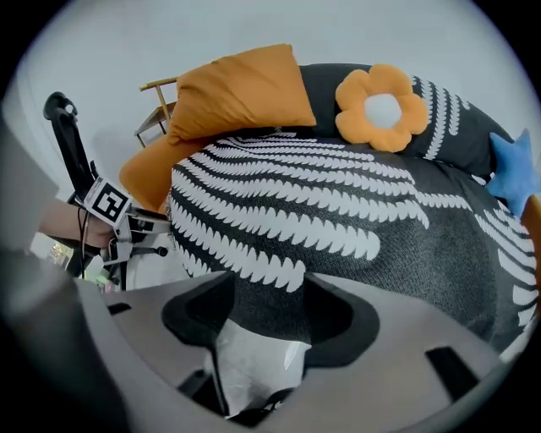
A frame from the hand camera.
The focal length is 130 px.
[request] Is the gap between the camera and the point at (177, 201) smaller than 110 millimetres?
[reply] no
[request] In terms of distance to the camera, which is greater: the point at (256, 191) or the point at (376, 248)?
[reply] the point at (256, 191)
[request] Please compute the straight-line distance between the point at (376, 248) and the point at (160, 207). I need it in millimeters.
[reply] about 571 millimetres
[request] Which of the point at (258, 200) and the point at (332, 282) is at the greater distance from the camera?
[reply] the point at (258, 200)
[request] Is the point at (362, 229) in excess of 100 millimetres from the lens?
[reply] yes
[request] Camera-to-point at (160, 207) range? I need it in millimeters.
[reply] about 356 millimetres
